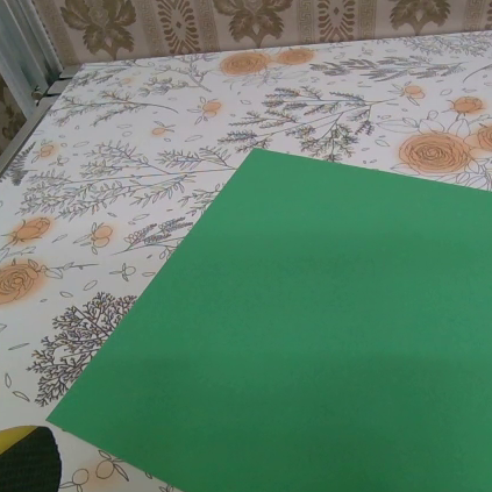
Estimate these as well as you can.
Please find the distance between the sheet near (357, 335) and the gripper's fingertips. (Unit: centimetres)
Estimated at 10.3 centimeters.

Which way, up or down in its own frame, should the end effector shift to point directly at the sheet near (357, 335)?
It's down in the gripper's frame.

